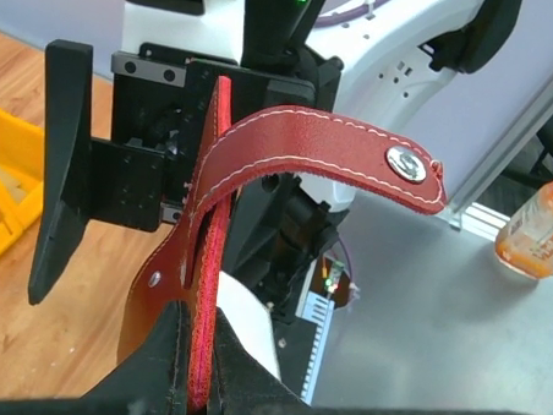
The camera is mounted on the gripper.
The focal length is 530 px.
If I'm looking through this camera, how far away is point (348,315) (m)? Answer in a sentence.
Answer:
From the viewpoint of this photo, point (348,315) is 0.73 m away.
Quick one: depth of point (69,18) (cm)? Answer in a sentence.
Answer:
The distance from the camera to point (69,18) is 94 cm.
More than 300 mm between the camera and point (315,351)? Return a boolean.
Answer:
true
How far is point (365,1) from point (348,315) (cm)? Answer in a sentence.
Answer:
distance from point (365,1) to point (348,315) is roughly 43 cm
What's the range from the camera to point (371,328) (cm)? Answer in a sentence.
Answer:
Along the camera's viewing axis, point (371,328) is 73 cm out.
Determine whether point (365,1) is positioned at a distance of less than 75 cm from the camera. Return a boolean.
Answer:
true
